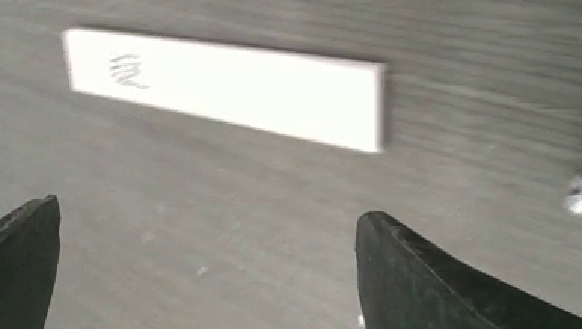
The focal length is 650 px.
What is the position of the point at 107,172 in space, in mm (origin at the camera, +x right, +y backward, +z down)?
(-88, -304, 4)

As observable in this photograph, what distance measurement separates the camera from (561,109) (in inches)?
6.89

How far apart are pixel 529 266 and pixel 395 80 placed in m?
0.066

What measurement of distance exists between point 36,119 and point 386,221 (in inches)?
9.71

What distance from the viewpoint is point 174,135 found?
266mm

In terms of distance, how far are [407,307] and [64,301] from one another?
1.013 ft

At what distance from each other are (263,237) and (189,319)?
0.244 ft

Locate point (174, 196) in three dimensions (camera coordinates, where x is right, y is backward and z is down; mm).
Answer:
(-51, -280, 14)

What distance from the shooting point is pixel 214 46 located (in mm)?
236

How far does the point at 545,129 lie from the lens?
7.05 inches

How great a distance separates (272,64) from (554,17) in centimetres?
9.0

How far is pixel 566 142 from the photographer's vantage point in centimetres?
17.7

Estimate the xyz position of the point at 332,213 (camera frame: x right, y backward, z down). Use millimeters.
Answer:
(14, -232, 17)

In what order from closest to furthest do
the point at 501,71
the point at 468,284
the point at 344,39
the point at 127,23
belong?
1. the point at 468,284
2. the point at 501,71
3. the point at 344,39
4. the point at 127,23

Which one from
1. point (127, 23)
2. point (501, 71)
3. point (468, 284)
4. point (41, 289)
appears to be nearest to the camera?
point (468, 284)

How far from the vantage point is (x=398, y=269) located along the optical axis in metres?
0.117

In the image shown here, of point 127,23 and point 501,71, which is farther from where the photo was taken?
point 127,23

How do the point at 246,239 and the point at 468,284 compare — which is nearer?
the point at 468,284

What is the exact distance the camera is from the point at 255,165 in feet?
0.804

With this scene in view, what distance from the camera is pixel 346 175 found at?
22.2 centimetres

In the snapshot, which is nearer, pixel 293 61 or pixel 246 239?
pixel 293 61

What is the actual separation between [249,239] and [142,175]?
0.062m

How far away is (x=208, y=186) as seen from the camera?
0.867 feet
